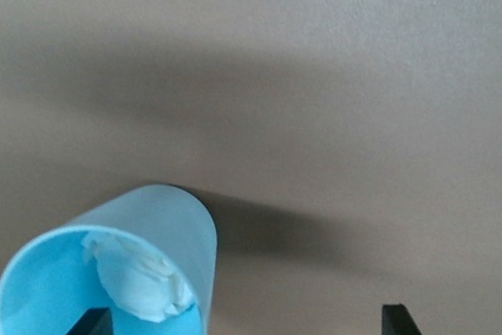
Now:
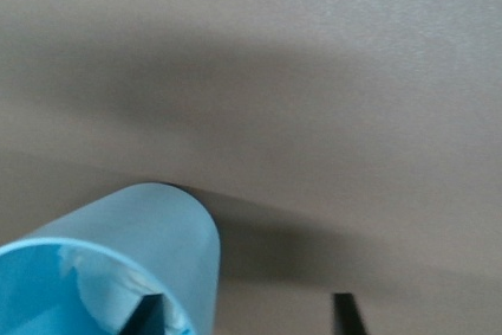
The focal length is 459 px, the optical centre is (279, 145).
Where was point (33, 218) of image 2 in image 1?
[55, 215]
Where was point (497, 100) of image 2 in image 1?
[448, 111]
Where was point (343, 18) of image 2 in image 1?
[317, 44]
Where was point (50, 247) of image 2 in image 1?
[73, 239]
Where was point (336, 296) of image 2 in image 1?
on the gripper
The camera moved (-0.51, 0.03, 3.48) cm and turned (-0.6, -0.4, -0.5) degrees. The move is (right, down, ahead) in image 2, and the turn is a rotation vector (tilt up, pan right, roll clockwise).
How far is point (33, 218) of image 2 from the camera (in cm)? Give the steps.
Match in image 1: (55, 215)
Lens distortion: small
With the camera's turn undone = (55, 215) rotated by (0.6, 0.4, 0.5) degrees = (59, 208)
Shift in x = 59 - 33 = 26 px
Pixels from centre = 59 - 279 = -220 px
Depth = (focal length · move right - pixels from centre · move ahead) / shift = (459 · (-0.51) - (-220) · 3.48) / 26 = (-234.09 - (-765.6)) / 26 = 531.51 / 26 = 20.4 cm
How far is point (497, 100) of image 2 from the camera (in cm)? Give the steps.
Match in image 1: (448, 111)
Lens distortion: small
With the camera's turn undone = (448, 111) rotated by (0.6, 0.4, 0.5) degrees = (452, 108)
Shift in x = 452 - 497 = -45 px
Pixels from centre = 452 - 279 = 173 px
Depth = (focal length · move right - pixels from centre · move ahead) / shift = (459 · (-0.51) - 173 · 3.48) / (-45) = (-234.09 - 602.04) / (-45) = -836.13 / (-45) = 18.6 cm
